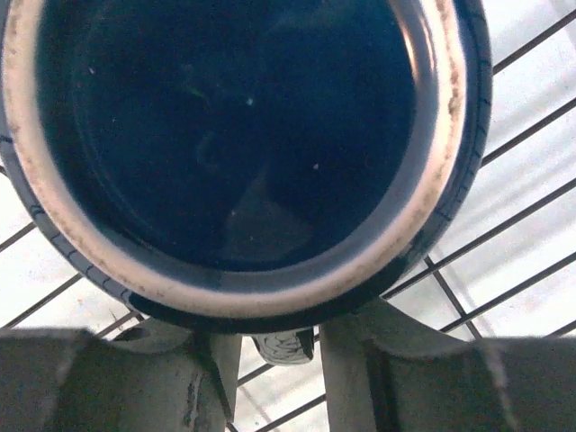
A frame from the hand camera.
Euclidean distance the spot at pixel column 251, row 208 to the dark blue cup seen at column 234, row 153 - 12 mm
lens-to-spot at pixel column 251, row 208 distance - 82 mm
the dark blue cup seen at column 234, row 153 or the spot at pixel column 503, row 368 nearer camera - the spot at pixel column 503, row 368
